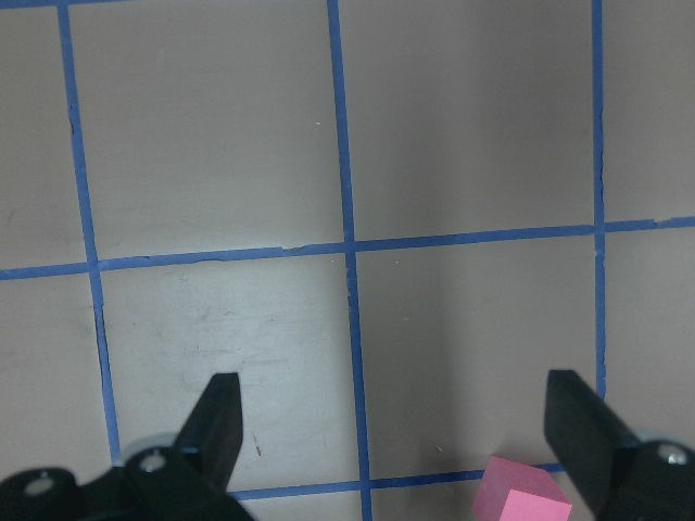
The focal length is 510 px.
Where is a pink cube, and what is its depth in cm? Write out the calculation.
Position in the image: (515, 493)
Edges: (479, 488), (559, 488)
Size in pixels = 559 − 479 = 80 px
Real size ≈ 7.5 cm
Depth = focal length × real size / size in pixels = 510 × 7.5 / 80 = 47.8 cm
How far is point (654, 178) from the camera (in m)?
0.48
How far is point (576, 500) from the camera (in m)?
0.52
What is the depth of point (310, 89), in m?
0.46
